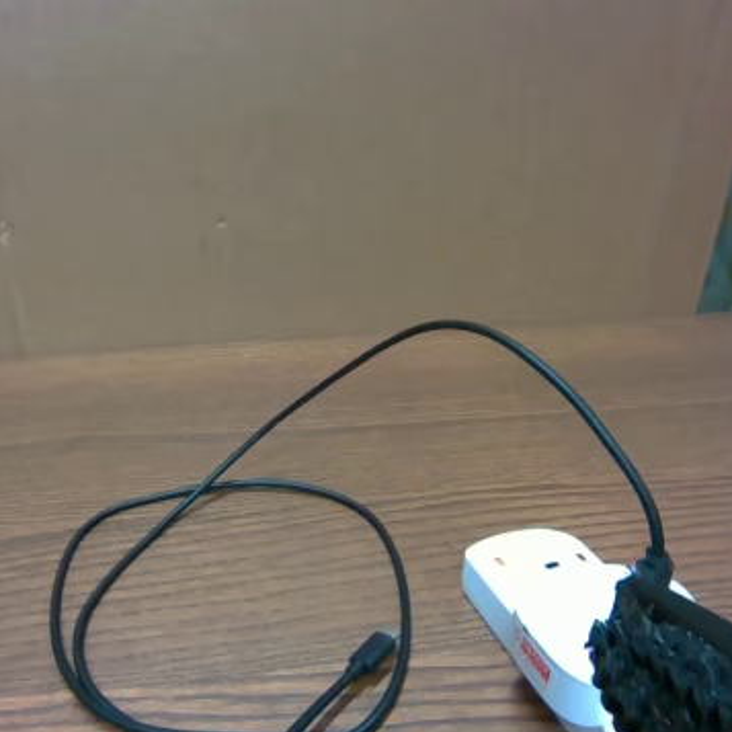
TCP lateral offset to the white adapter: Right 11.8 cm
end effector advance needed to reach the white adapter: 17.4 cm
